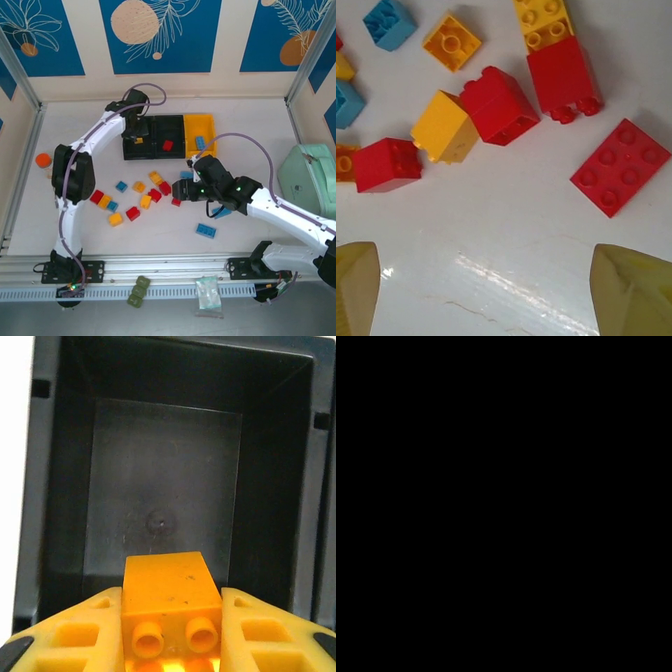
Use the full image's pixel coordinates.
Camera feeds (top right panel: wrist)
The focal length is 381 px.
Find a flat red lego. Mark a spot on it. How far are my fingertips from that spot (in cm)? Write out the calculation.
Where the fingertips would meet: at (485, 262), depth ≈ 9.4 cm
Flat red lego: at (621, 166), depth ≈ 20.8 cm
Forward = object depth - fingertip depth = 20.8 - 9.4 = 11.4 cm
Right of the fingertips ≈ 7.6 cm
Down from the fingertips ≈ -1.2 cm
Straight-line distance = √(forward² + right² + down²) = √(11.4² + 7.6² + (-1.2)²) = 13.8 cm
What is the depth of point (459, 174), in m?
0.280
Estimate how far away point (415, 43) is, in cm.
31.8
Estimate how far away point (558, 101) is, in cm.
21.8
